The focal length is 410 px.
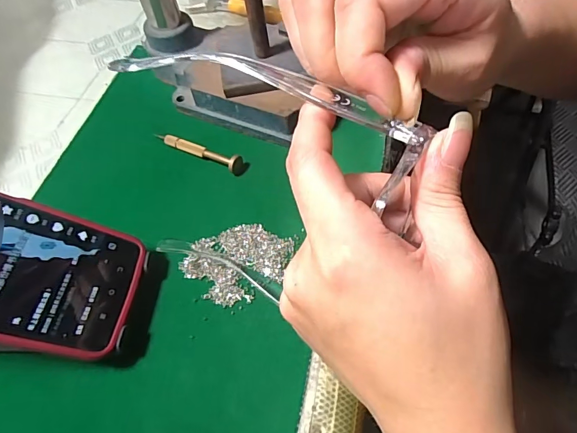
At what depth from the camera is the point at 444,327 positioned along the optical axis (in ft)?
0.40

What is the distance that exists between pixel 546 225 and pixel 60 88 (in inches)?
30.91

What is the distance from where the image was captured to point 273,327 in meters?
0.27

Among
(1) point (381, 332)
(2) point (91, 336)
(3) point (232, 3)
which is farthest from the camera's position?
(3) point (232, 3)

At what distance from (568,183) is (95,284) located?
2.726 feet

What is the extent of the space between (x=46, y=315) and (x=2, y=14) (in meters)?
0.44

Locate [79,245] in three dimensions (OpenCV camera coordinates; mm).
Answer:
(-130, 18, 269)

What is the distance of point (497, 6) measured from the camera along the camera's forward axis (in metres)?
0.15

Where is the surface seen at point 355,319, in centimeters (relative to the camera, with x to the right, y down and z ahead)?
(2.1, 3.3, 12.8)

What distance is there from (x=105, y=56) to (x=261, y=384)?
377 millimetres

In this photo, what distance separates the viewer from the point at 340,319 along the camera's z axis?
0.13 m

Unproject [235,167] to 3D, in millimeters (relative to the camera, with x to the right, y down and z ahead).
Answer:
(-43, -40, 340)

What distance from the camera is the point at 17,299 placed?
0.24 m

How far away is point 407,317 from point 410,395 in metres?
0.03

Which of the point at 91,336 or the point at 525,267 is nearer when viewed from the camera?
the point at 91,336

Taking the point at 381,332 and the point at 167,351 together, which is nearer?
the point at 381,332

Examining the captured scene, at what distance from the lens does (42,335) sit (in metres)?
0.24

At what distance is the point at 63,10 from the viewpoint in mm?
501

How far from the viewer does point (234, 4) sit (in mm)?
465

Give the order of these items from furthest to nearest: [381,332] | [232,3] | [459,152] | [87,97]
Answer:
[232,3], [87,97], [459,152], [381,332]

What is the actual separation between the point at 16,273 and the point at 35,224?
0.03 m

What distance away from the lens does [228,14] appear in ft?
1.53

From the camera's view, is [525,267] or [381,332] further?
[525,267]
